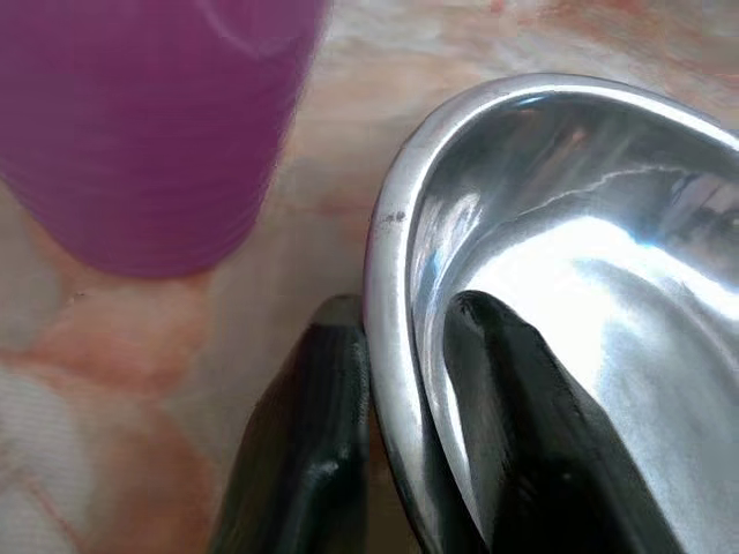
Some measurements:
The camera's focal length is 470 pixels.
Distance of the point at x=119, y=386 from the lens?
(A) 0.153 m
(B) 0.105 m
B
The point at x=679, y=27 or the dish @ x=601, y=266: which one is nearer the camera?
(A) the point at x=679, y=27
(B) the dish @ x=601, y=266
B
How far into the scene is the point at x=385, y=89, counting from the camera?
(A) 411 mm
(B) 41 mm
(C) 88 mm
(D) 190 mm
D
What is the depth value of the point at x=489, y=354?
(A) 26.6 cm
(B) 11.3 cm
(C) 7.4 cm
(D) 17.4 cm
C
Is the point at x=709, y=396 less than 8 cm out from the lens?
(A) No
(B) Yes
A
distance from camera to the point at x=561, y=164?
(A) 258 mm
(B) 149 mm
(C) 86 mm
B
